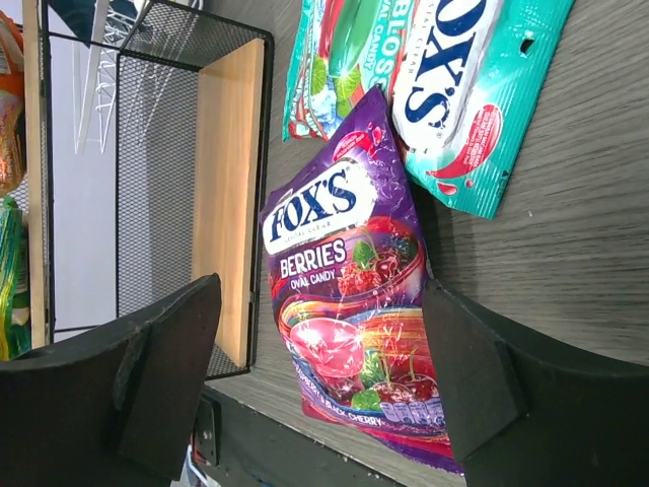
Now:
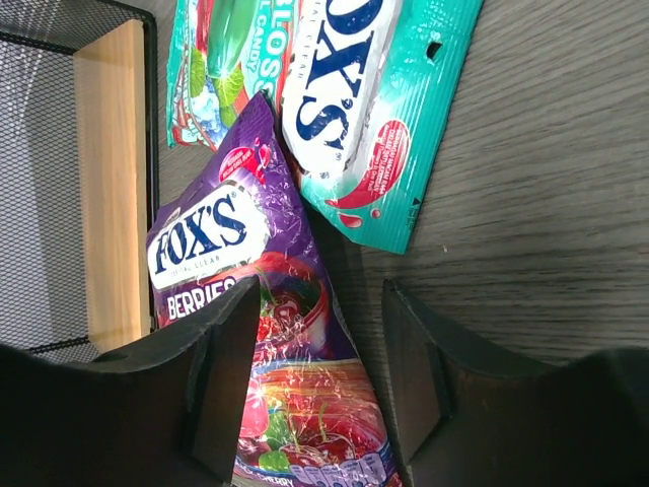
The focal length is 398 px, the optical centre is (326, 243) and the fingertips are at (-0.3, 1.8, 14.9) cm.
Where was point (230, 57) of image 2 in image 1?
[350, 60]
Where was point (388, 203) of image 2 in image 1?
[481, 175]
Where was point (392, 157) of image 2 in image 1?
[486, 136]
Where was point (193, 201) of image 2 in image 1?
[308, 179]
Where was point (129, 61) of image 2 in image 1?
[249, 76]
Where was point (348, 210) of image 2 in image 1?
[445, 180]
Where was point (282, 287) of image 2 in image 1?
[385, 245]
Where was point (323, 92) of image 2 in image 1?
[430, 83]
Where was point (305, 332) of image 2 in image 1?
[402, 283]
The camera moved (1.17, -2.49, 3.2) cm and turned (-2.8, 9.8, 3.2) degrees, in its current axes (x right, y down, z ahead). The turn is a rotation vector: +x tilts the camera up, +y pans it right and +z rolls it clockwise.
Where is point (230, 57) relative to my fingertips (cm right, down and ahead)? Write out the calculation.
Same point in image 1: (350, 60)
Lens distortion: small
With the camera's turn undone = (350, 60) rotated by (2.8, -9.8, -3.2) degrees = (270, 35)
Parallax in x = 270 − 230 = 40 px
Pixels from centre = 270 − 326 = -56 px
Depth = (focal length × move right − pixels from centre × move ahead) / parallax = (398 × 1.17 − (-56) × 3.2) / 40 = (465.66 − (-179.2)) / 40 = 644.86 / 40 = 16.1 cm
Right of the camera = (x − centre x) × depth / focal length = (230 − 326) × 16.1 / 398 = -3.9 cm
Down from the camera = (y − centre y) × depth / focal length = (57 − 243) × 16.1 / 398 = -7.5 cm
Offset = (right, down, depth) − fingertips = (-3.9, -7.5, 16.1) − (-0.3, 1.8, 14.9) = (-3.6, -9.3, 1.2) cm
Would the fingertips close on that exact spot? no
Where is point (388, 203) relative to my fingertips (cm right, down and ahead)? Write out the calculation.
Same point in image 1: (481, 175)
Lens distortion: small
With the camera's turn undone = (481, 175) rotated by (2.8, -9.8, -3.2) degrees = (404, 152)
Parallax in y = 152 − 203 = -51 px
Pixels from centre = 152 − 243 = -91 px
Depth = (focal length × move down − pixels from centre × move ahead) / parallax = (398 × (-2.49) − (-91) × 3.2) / (-51) = (-991.02 − (-291.2)) / (-51) = -699.82 / (-51) = 13.7 cm
Right of the camera = (x − centre x) × depth / focal length = (388 − 326) × 13.7 / 398 = 2.1 cm
Down from the camera = (y − centre y) × depth / focal length = (203 − 243) × 13.7 / 398 = -1.4 cm
Offset = (right, down, depth) − fingertips = (2.1, -1.4, 13.7) − (-0.3, 1.8, 14.9) = (2.4, -3.2, -1.2) cm
Would the fingertips close on that exact spot? no
